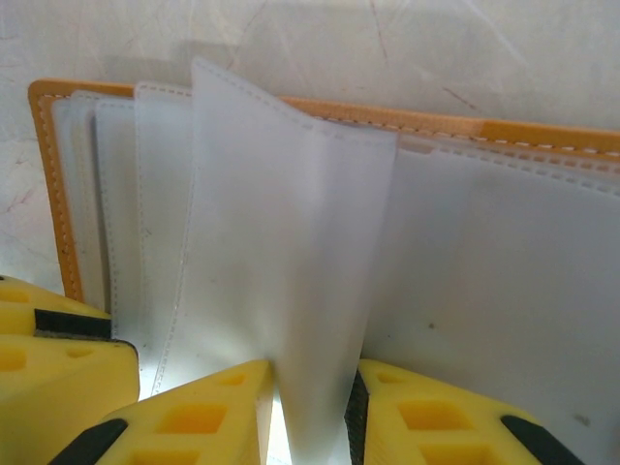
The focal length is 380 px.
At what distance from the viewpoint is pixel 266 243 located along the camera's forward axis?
76 millimetres

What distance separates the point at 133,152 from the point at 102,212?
0.02 meters

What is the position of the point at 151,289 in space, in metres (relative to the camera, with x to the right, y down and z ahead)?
(-0.037, 0.013, 0.092)

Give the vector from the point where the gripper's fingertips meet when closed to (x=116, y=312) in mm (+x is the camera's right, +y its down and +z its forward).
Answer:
(-50, -15, 4)

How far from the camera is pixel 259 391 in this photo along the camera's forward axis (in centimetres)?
7.3

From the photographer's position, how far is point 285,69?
0.251ft

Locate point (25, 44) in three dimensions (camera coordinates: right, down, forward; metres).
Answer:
(-0.072, -0.049, 0.097)

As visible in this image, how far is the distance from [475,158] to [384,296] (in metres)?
0.03

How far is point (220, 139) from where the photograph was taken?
0.242ft

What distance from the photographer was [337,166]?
0.218 ft

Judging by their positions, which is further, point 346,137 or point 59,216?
point 59,216

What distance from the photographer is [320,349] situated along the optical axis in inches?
3.07

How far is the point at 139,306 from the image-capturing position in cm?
9.4

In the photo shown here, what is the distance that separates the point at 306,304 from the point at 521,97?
54 mm

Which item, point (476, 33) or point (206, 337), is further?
point (206, 337)

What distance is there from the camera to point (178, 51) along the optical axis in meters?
0.08

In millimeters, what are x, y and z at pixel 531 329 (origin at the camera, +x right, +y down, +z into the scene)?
(42, 18, 70)

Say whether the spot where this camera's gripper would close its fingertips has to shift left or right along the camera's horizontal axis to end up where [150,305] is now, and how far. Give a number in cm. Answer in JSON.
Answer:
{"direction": "left", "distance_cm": 3.9}

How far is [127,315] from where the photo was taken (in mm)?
96

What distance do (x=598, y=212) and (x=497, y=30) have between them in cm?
3.4

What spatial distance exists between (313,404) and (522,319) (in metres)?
0.05

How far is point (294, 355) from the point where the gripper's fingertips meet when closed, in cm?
1.5

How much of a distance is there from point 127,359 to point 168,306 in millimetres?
14

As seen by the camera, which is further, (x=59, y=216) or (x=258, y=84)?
(x=59, y=216)
